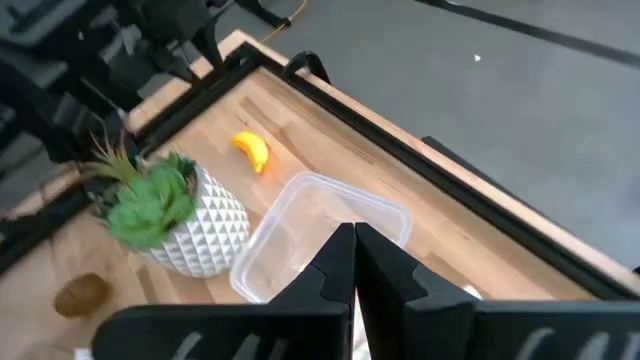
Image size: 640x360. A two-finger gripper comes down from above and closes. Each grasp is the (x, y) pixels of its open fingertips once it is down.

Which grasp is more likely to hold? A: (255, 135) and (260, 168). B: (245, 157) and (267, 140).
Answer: B

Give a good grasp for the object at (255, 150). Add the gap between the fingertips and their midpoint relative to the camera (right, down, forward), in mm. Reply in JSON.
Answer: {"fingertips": [[243, 159], [269, 139]], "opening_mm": 56, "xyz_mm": [-118, -53, 554]}

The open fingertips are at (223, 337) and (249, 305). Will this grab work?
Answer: No

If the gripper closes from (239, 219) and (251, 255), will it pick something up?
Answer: No

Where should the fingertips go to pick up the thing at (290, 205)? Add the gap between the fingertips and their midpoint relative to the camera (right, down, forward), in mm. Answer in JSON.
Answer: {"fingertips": [[237, 314], [272, 273]], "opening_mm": 60, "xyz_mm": [-85, 135, 385]}

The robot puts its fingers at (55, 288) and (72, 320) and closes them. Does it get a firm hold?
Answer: No

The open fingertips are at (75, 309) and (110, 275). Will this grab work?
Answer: No

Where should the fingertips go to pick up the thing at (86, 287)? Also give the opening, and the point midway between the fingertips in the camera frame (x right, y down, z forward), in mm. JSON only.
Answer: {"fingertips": [[75, 328], [99, 267]], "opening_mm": 89, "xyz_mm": [-360, 175, 486]}

